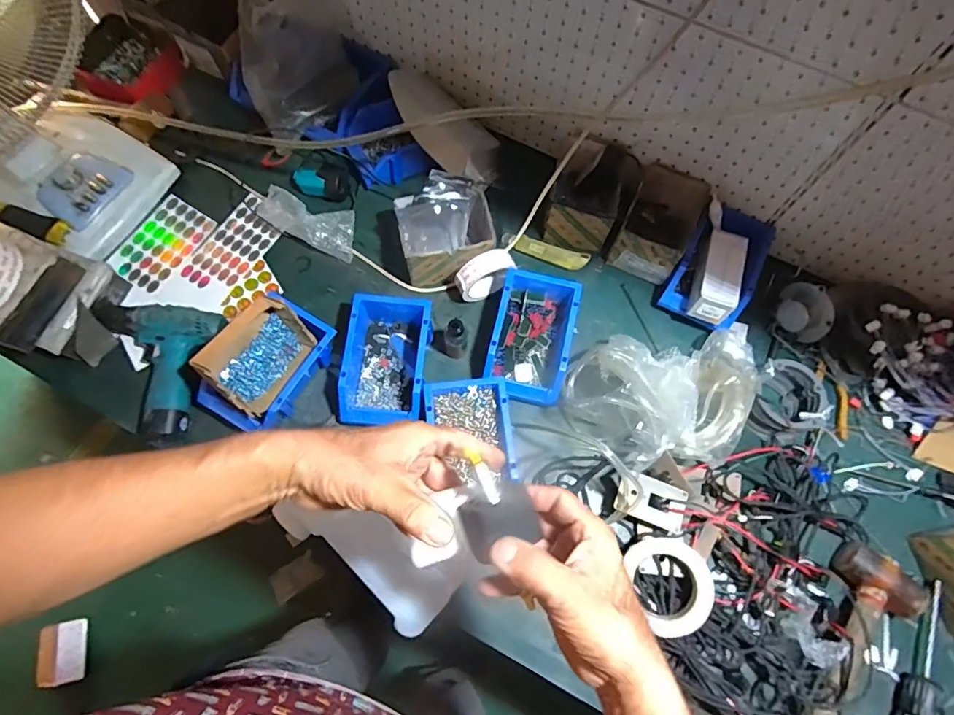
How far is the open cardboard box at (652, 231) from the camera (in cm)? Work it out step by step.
Edges: (682, 173), (637, 277)
True span ≈ 18.3 cm
Span in the image = √((682 - 637)² + (277 - 173)²) = 113 px
Focal length ≈ 500 px
Depth = focal length × true span / span in the image = 500 × 18.3 / 113 = 81.0 cm
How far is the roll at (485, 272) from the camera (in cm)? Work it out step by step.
Edges: (459, 292), (511, 255)
True span ≈ 9.8 cm
Span in the image = √((511 - 459)² + (292 - 255)²) = 64 px
Depth = focal length × true span / span in the image = 500 × 9.8 / 64 = 76.6 cm
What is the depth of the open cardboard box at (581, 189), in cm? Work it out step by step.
Edges: (618, 144), (562, 248)
True span ≈ 19.2 cm
Span in the image = √((618 - 562)² + (248 - 144)²) = 118 px
Depth = focal length × true span / span in the image = 500 × 19.2 / 118 = 81.4 cm
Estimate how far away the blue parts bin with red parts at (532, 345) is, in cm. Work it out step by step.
Edges: (545, 275), (516, 400)
True span ≈ 19.3 cm
Span in the image = √((545 - 516)² + (400 - 275)²) = 128 px
Depth = focal length × true span / span in the image = 500 × 19.3 / 128 = 75.4 cm
